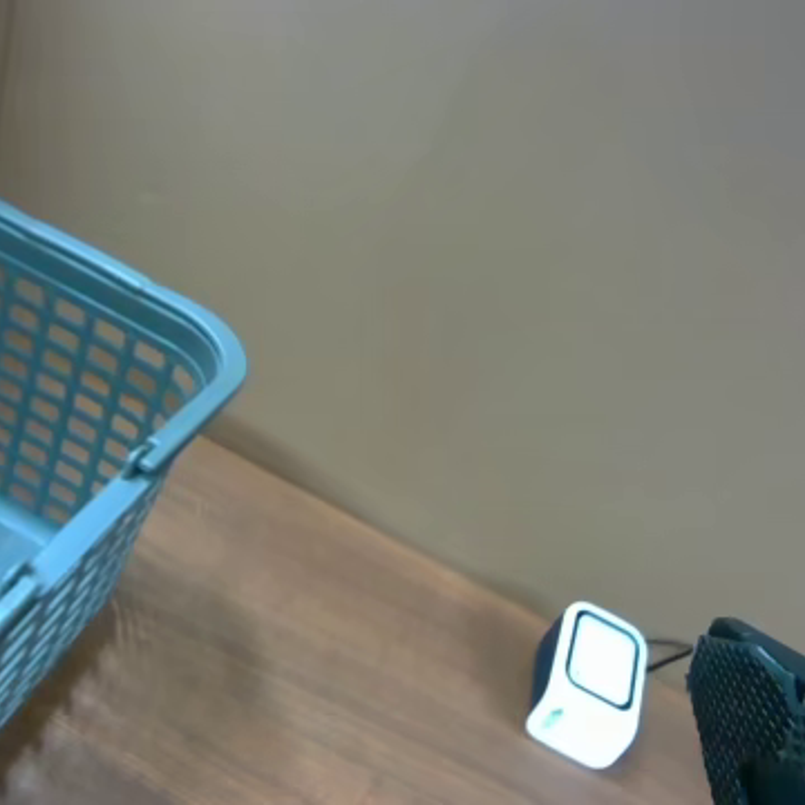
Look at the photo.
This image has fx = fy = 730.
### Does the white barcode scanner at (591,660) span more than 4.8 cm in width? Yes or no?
Yes

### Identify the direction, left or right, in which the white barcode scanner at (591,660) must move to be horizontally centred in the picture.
left

